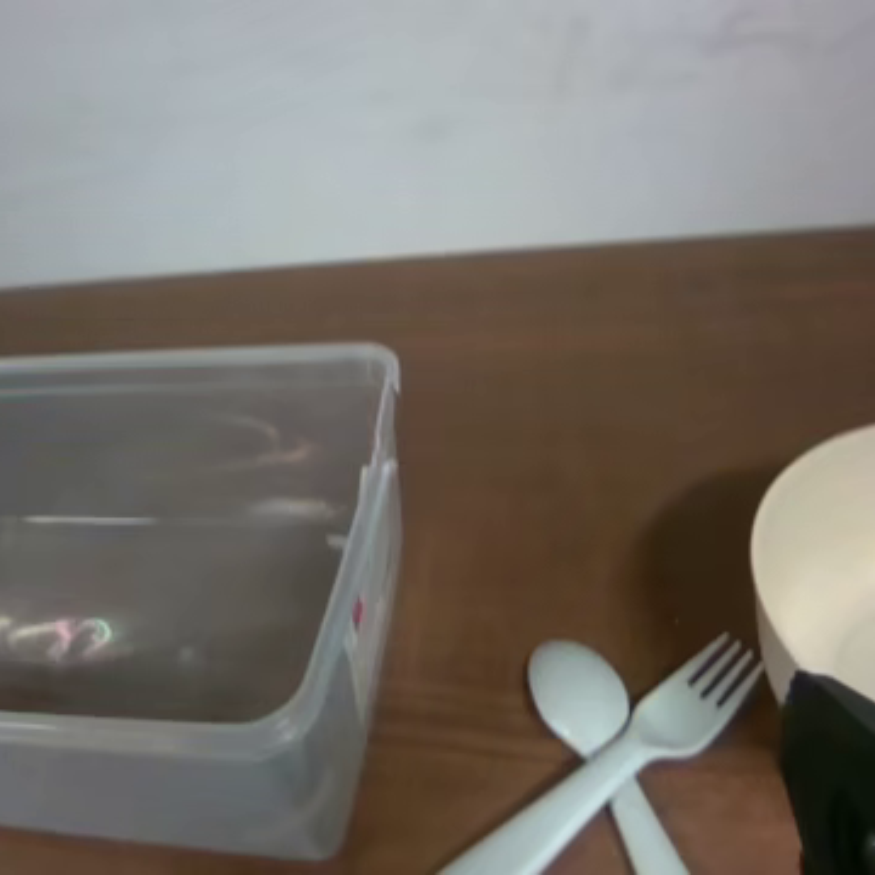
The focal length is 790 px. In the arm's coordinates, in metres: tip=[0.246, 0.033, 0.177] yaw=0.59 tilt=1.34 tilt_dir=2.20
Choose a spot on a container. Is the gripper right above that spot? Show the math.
Container: pixel (83, 533)
Going straight down, the gripper lands: below the image
Gap right in the image ≈ -0.180 m
Gap up in the image ≈ 0.248 m
Image right, in the arm's axes = (cos(yaw), sin(yaw)) = (cos(0.59), sin(0.59)) = (0.831, 0.556)
Image up, in the arm's axes = (-sin(yaw), cos(yaw)) = (-0.556, 0.831)
Move = gap right · image right + gap up · image up = -0.180 · (0.831, 0.556) + 0.248 · (-0.556, 0.831) = (-0.287, 0.106) m
Target = tip + move = (0.246, 0.033) + (-0.287, 0.106) = (-0.041, 0.139) m
Distance to move = √((-0.287)² + 0.106²) = 0.306 m
Lined up (within 0.02 m)? 0.306 ≥ 0.02, so no
